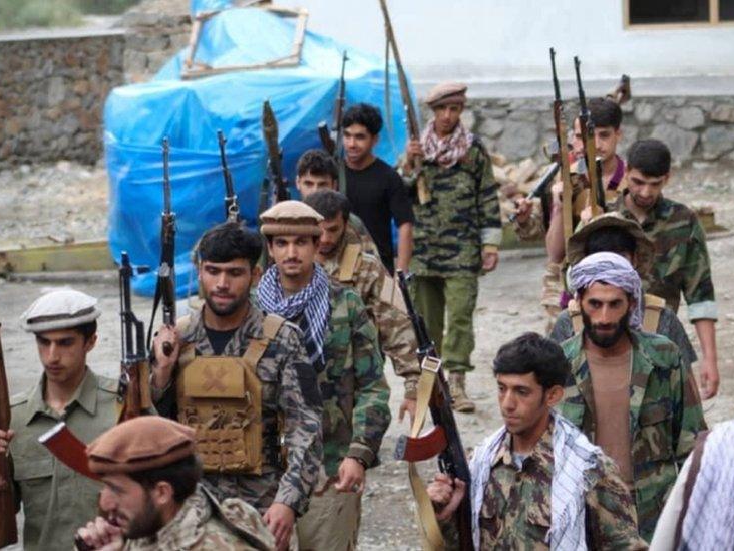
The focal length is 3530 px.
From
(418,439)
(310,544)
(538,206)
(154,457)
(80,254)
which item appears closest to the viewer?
(154,457)

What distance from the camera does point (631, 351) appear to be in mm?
10649

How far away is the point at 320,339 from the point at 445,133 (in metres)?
7.20

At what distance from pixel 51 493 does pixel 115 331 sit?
1506 centimetres

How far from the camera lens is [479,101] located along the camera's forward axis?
119ft

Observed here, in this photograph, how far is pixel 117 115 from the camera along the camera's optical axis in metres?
29.1

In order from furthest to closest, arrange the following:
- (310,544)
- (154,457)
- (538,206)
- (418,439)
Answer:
(538,206) → (310,544) → (418,439) → (154,457)

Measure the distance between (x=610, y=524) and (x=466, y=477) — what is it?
696 millimetres

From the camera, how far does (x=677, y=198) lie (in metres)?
32.8

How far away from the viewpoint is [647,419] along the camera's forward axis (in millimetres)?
10516

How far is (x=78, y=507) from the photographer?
33.8 feet

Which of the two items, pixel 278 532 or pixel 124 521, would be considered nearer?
pixel 124 521

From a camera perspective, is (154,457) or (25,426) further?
(25,426)

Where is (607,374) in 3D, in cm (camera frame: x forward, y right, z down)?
(1060, 72, 30)

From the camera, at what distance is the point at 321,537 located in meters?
12.1

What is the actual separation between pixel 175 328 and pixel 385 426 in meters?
1.26

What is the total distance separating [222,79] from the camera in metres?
28.9

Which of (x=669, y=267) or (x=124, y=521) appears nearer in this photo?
(x=124, y=521)

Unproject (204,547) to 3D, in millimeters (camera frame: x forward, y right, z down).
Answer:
(7328, -339, 565)

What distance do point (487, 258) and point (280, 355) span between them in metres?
8.15

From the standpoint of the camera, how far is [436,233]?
754 inches

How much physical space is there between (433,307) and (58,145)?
25593mm

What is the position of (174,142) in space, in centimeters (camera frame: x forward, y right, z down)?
(2852, -155, -108)
